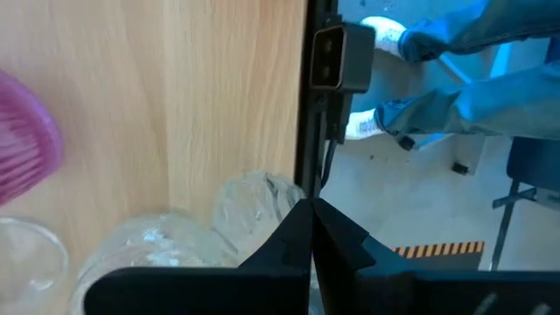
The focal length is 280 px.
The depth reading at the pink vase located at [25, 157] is 0.123 m.
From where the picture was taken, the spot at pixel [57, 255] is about 0.173 m away.
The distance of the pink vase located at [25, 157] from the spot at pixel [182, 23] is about 0.104 m.
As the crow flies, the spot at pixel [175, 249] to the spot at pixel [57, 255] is 0.070 m.
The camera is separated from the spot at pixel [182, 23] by 0.163 m.
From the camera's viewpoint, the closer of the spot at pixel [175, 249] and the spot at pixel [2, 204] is the spot at pixel [2, 204].
